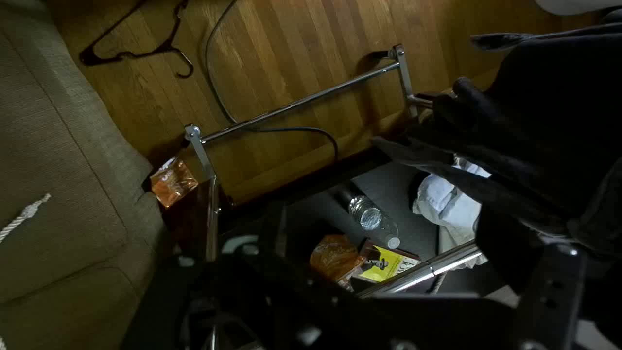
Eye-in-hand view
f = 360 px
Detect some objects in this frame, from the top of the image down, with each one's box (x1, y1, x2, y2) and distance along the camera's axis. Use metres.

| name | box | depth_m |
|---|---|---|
| beige couch | [0, 0, 166, 350] | 0.754 |
| black clothes hanger | [79, 0, 194, 78] | 1.034 |
| orange plastic wrapper | [150, 157, 198, 209] | 1.154 |
| white cloth | [412, 157, 490, 268] | 0.891 |
| white rope | [0, 193, 51, 350] | 0.662 |
| clear plastic bottle | [348, 195, 400, 249] | 0.844 |
| orange plastic wrapper | [310, 235, 364, 291] | 0.826 |
| yellow book | [353, 239, 420, 282] | 0.951 |

